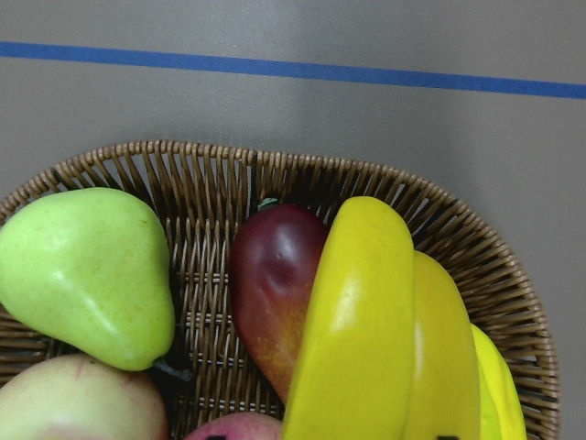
Does the spot at pixel (82,84) appear closer to the camera than the spot at pixel (139,289) in this picture? No
Based on this photo, what's the distance between the spot at pixel (213,408) and the spot at pixel (82,84)? The 3D distance between the spot at pixel (213,408) and the spot at pixel (82,84) comes to 20.8 centimetres.
Estimate the real-world distance between the spot at pixel (298,326) and the spot at pixel (202,417). A string stretched from the spot at pixel (298,326) to the spot at pixel (202,417) would measure 10.1 centimetres.
In three-dimensional space, how far apart are the spot at pixel (565,261) and the spot at pixel (139,289)? The Euclidean distance from the spot at pixel (565,261) to the spot at pixel (139,289) measures 24.6 centimetres.
Range to the spot at pixel (225,363)? In camera coordinates, the spot at pixel (225,363) has a depth of 23.9 centimetres.
What's the camera depth reading for the spot at pixel (202,417)? The distance from the camera to the spot at pixel (202,417) comes out to 23.4 centimetres.
How far from the camera would you say the spot at pixel (565,261) is? The photo places the spot at pixel (565,261) at a depth of 25.9 centimetres.
I want to know how far the spot at pixel (213,408) is from the camera. The z-distance from the camera to the spot at pixel (213,408) is 23.5 centimetres.
